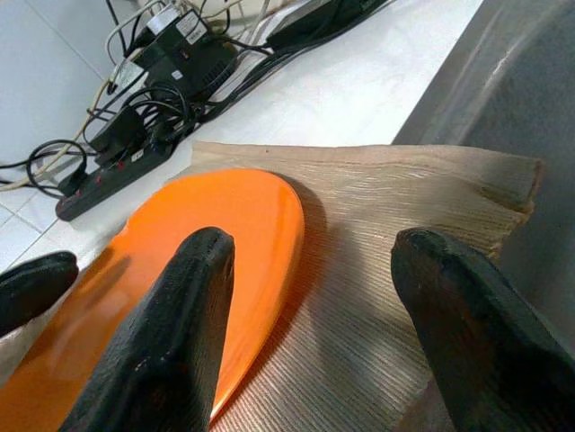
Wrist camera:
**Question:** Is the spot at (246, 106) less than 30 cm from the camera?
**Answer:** No

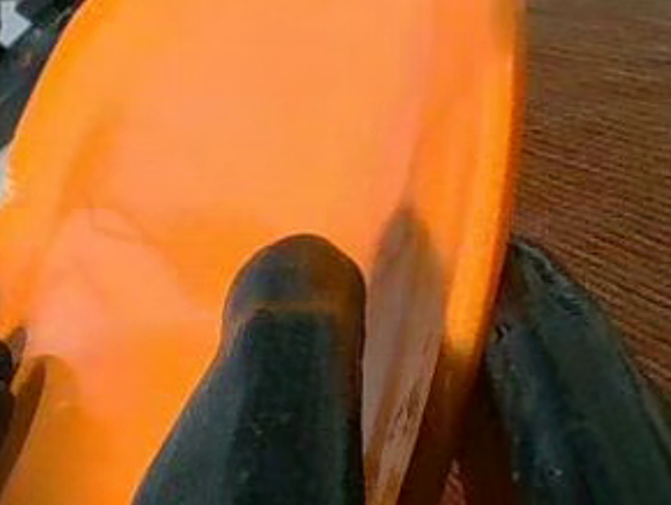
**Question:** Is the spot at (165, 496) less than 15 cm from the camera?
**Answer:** Yes

